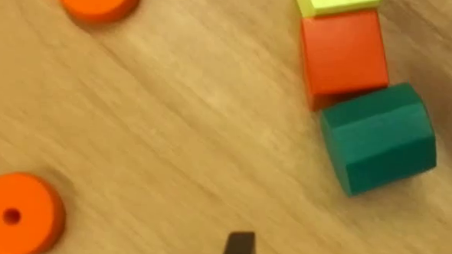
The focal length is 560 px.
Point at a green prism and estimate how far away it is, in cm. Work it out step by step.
Location: (378, 138)
Edges: (365, 95), (394, 181)
Size in pixels = sqrt((394 - 365)**2 + (181 - 95)**2) = 91 px
Actual size ~ 3.7 cm
Distance = focal length * actual size / size in pixels = 560 * 3.7 / 91 = 22.8 cm
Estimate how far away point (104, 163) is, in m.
0.252
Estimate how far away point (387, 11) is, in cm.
26.0
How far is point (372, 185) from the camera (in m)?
0.225
